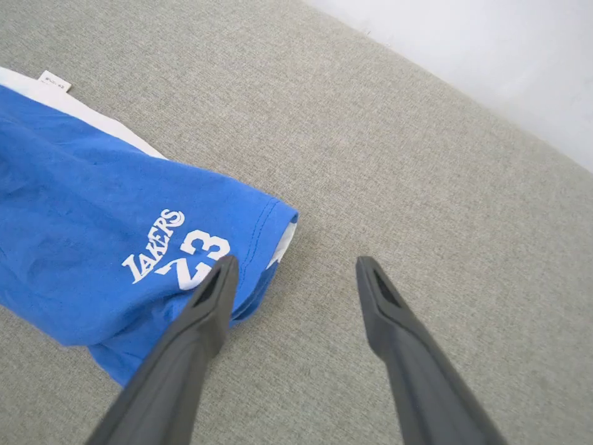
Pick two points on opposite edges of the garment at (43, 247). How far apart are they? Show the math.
Actual span ≈ 12.7 cm
Edges: (13, 311), (101, 130)
Apparent span = √((101 - 13)² + (311 - 130)²) = 201 px
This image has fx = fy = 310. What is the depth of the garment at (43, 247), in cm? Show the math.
Depth = focal length × actual span / apparent span = 310 × 12.7 / 201 = 19.6 cm
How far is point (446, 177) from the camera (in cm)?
27.3
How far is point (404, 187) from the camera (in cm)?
25.9
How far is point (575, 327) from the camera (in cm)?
24.1
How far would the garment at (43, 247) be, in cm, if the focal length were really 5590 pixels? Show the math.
Depth = focal length × actual span / apparent span = 5590 × 12.7 / 201 = 353.2 cm
